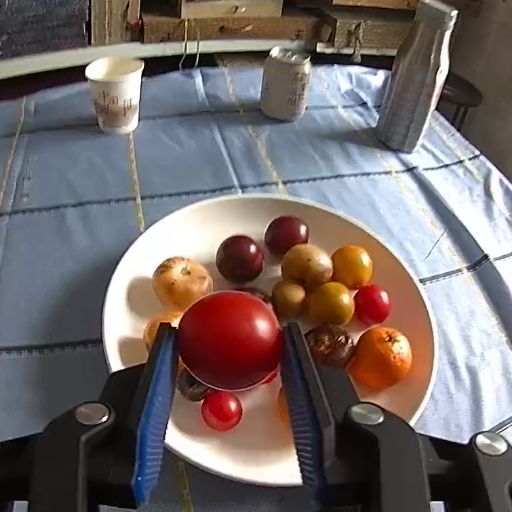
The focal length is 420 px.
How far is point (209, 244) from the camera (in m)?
0.37
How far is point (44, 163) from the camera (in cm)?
46.3
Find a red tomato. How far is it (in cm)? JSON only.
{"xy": [227, 336], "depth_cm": 11.0}
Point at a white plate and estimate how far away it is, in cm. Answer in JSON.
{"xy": [253, 451], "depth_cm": 24.7}
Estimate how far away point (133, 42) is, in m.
1.26
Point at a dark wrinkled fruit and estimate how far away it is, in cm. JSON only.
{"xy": [333, 344], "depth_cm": 28.2}
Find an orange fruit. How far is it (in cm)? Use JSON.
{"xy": [382, 360], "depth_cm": 27.0}
